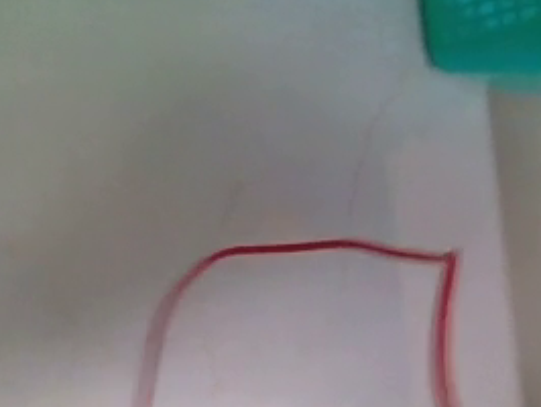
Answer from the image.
(1) I want to know how far the surface at (539, 310) is from the camera. No need to be exact. Use a full sentence.
Solution: In this image, the depth of the surface at (539, 310) is roughly 727 mm.
(2) From the camera's point of view, how much farther is the surface at (259, 263) than the surface at (131, 249)? No need to be exact. Use a full sentence.
Solution: Behind the surface at (131, 249), at a greater camera distance, sits the surface at (259, 263), by 70 mm.
(3) Give the range difference of the surface at (352, 108) relative to the surface at (192, 239). No need to be exact. Use a full sentence.
Solution: The additional distance from the camera to the surface at (352, 108), beyond the surface at (192, 239), is 139 mm.
(4) depth from camera for the surface at (422, 292)
No need to be exact. Use a full sentence.
Solution: From the viewpoint of this photo, the surface at (422, 292) is 493 mm away.
(5) Based on this photo, what's the distance between the surface at (352, 108) and the surface at (131, 249)? No need to be exact. Use a full sentence.
Solution: As the crow flies, the surface at (352, 108) to the surface at (131, 249) is 202 mm.
(6) Please report the distance between the lens and the surface at (243, 27). No need to be exact. Use a full sentence.
Solution: The z-distance from the camera to the surface at (243, 27) is 339 mm.
